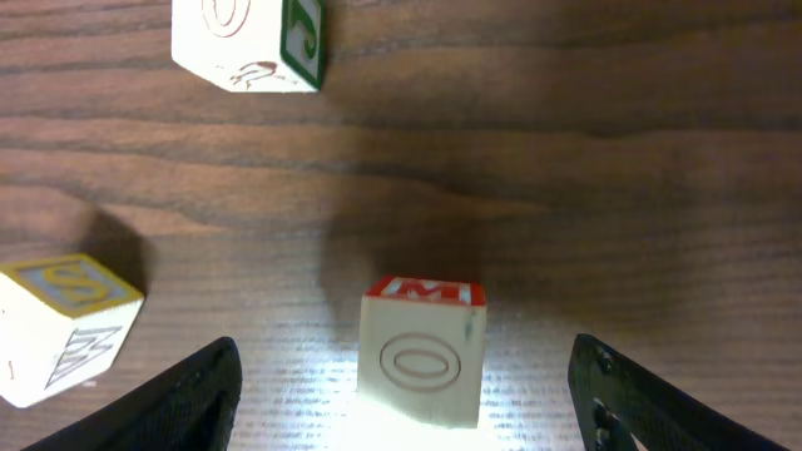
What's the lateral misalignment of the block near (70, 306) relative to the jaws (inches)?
3.8 in to the left

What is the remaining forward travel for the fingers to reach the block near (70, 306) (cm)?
2.5 cm

